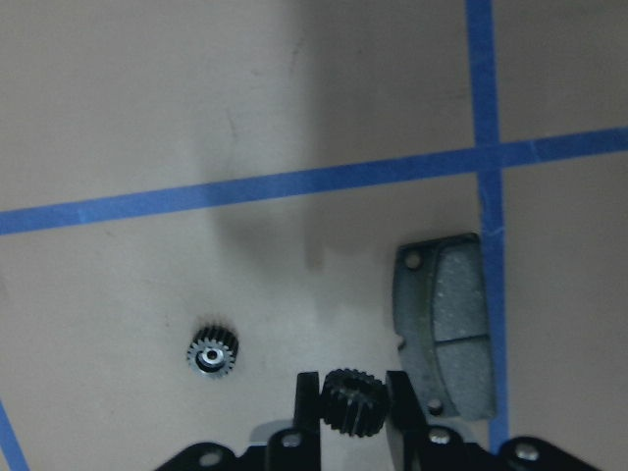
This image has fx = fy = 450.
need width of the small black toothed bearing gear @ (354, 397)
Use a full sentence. The small black toothed bearing gear @ (354, 397) measures 2 centimeters across.
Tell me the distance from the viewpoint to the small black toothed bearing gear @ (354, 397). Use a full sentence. The small black toothed bearing gear @ (354, 397) lies at roughly 14 centimeters from the camera.
